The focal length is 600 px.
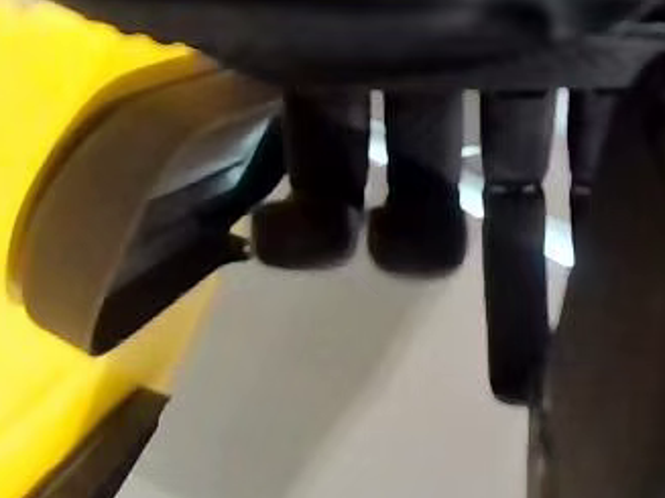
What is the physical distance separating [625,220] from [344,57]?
1.23 inches

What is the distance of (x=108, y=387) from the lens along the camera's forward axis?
0.56 metres

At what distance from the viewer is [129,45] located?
26.5cm

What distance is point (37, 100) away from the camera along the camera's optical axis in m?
0.24

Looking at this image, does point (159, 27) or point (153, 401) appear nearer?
point (159, 27)

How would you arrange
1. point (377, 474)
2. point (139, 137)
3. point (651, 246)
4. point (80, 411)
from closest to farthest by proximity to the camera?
point (651, 246)
point (139, 137)
point (80, 411)
point (377, 474)

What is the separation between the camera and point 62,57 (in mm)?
237

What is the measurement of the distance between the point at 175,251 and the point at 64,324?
0.316ft

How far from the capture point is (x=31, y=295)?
11.69 inches

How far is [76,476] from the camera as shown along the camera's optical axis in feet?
1.79

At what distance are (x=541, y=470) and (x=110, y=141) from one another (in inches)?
8.64

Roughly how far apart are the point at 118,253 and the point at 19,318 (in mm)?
117

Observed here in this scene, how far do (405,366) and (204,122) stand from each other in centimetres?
52.3

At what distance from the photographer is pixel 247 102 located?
0.930 feet

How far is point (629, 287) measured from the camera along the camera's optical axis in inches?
1.81

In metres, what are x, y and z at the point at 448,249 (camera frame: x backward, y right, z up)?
(-0.140, 0.027, 0.000)

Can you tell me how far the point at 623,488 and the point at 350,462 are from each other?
0.78 m

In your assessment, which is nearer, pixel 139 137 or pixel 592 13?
pixel 592 13

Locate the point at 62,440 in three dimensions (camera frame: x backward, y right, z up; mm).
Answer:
(-550, -203, -147)

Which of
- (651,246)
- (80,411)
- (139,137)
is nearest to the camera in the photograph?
(651,246)

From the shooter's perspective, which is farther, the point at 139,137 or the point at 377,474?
the point at 377,474

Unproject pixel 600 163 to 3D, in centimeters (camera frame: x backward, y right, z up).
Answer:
(-5.1, 2.4, 0.8)

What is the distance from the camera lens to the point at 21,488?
1.750 feet
